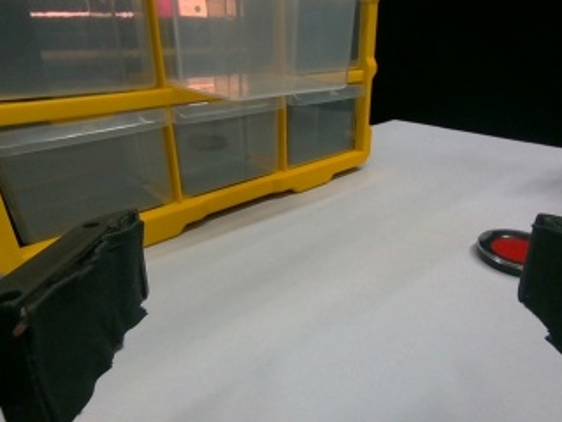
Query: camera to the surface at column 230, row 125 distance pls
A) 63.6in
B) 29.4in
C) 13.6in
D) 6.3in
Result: C
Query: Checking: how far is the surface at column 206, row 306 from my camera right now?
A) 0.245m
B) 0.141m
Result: A
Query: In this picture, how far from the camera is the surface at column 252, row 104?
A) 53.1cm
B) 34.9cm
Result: B
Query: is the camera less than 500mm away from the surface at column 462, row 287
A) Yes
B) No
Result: A
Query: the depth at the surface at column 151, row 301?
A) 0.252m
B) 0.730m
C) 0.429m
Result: A
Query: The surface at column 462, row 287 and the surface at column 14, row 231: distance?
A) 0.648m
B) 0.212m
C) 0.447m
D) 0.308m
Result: D
